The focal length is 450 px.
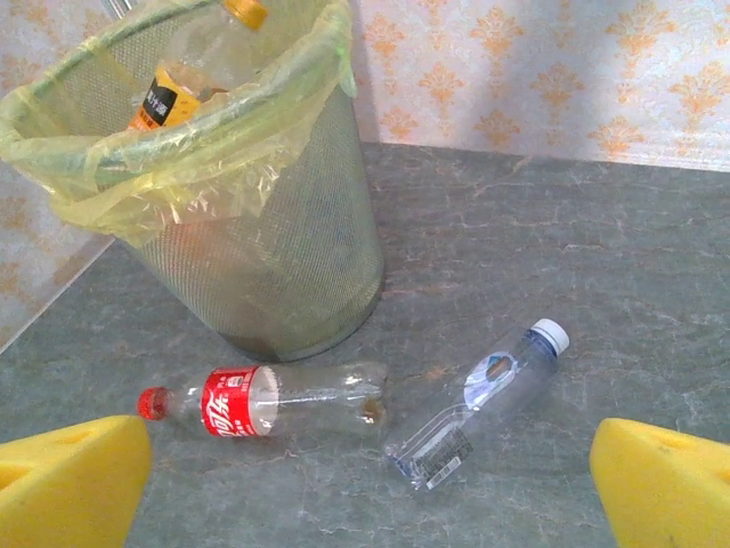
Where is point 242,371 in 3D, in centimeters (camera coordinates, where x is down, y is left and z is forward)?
(9.1, 11.4, 40.0)

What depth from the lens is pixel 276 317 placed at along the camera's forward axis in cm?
40.3

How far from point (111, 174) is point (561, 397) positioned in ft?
1.227

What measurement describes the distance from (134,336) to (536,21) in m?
0.586

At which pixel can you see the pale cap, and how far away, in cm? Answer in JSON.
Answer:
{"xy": [551, 335], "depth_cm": 37.4}

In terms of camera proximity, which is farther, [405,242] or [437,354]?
[405,242]

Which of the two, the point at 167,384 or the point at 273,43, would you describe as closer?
the point at 273,43

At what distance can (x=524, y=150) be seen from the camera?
0.595 metres

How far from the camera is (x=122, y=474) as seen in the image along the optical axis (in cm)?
8.5

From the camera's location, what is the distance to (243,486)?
391 millimetres

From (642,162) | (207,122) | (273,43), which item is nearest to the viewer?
(207,122)

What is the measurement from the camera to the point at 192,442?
1.414ft

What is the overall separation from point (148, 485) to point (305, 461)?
153 millimetres

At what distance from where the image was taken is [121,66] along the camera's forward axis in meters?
0.412

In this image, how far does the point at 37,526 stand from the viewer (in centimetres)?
6.4

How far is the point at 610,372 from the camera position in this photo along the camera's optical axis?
1.262 ft

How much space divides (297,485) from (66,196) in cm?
28.4

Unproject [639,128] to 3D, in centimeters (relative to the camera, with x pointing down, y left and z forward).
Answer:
(-16.3, -31.1, 50.9)

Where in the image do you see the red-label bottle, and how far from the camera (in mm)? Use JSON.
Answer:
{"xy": [275, 400], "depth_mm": 385}
